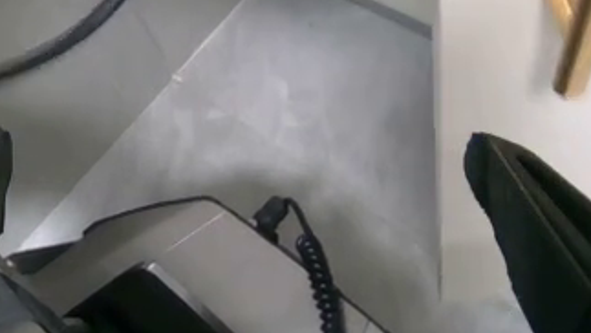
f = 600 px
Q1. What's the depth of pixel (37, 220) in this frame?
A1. 38.4 in.

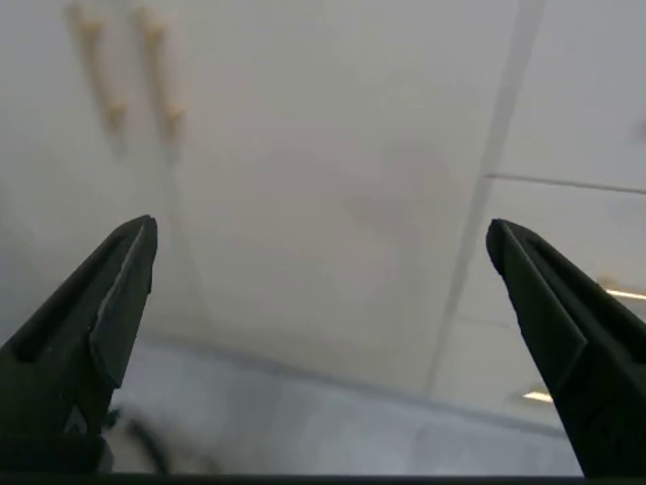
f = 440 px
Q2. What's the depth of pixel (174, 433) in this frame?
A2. 31.4 in.

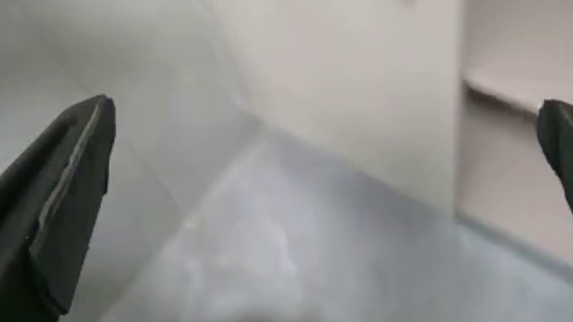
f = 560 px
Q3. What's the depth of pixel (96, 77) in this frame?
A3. 28.7 in.

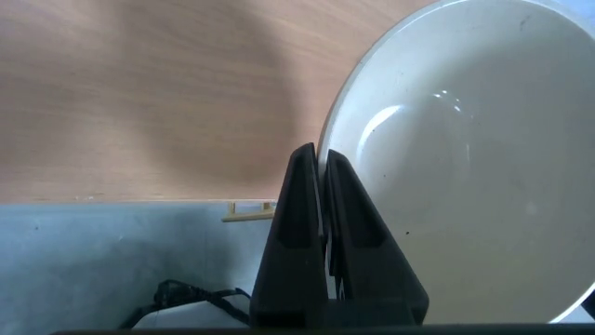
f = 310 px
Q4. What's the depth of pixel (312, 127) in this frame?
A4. 9.6 in.

